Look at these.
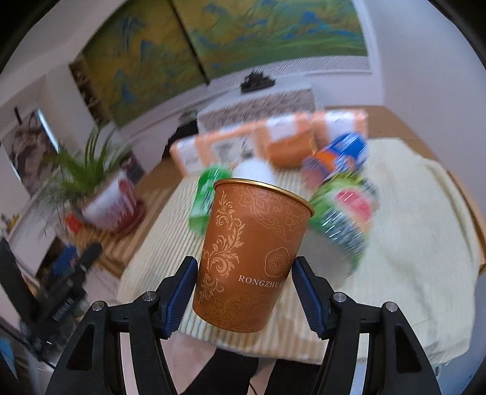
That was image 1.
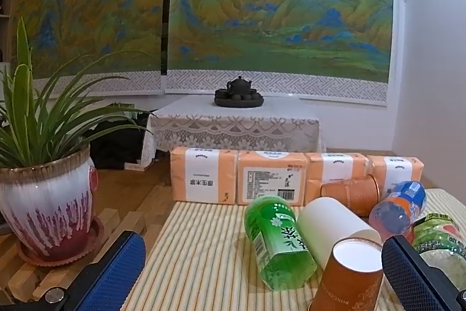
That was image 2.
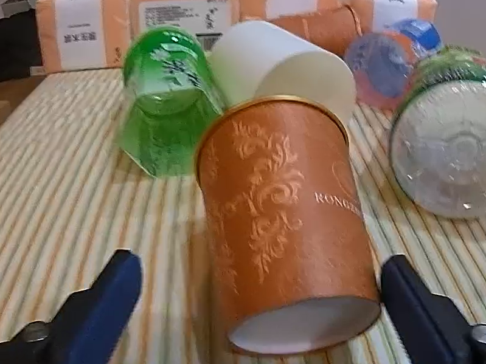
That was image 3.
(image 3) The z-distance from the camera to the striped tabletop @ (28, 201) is 194mm.
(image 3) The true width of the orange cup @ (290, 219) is 53mm.
